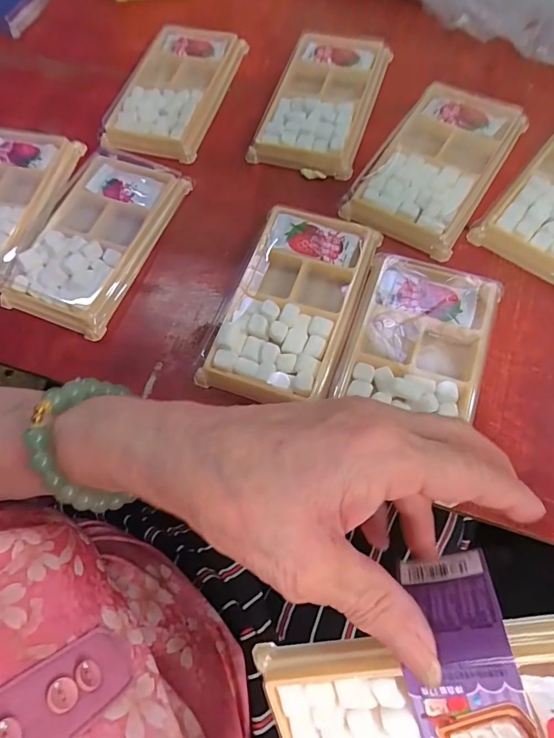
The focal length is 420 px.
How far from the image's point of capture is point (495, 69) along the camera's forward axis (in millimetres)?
344

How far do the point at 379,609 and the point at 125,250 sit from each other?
25.7 cm

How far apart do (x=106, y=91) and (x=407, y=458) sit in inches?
17.02

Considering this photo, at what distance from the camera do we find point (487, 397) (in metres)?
0.240

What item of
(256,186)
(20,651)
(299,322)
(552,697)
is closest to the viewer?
(552,697)

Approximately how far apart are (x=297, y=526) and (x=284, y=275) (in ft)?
0.603

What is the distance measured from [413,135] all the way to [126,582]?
36.6 cm

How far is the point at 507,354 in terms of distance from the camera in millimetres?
250

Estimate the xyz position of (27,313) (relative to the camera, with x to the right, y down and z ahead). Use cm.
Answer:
(-17.3, -3.8, 28.9)

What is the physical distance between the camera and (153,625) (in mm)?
256

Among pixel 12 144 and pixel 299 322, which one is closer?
pixel 299 322

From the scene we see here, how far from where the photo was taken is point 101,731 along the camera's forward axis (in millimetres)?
181

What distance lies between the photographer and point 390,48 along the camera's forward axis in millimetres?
349

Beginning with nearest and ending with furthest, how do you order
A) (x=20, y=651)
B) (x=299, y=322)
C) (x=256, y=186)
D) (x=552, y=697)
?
1. (x=552, y=697)
2. (x=20, y=651)
3. (x=299, y=322)
4. (x=256, y=186)

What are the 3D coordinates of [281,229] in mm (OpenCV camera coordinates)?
(3, -95, 283)

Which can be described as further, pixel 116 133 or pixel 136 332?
pixel 116 133

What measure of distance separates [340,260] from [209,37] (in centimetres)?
28.0

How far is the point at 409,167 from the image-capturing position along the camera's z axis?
291mm

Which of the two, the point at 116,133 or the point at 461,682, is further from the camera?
the point at 116,133

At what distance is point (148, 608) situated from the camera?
262mm

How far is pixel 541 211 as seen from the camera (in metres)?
0.270

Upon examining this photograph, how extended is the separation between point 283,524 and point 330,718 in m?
0.090

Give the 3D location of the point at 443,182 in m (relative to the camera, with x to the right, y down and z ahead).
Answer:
(0.113, -0.127, 0.284)
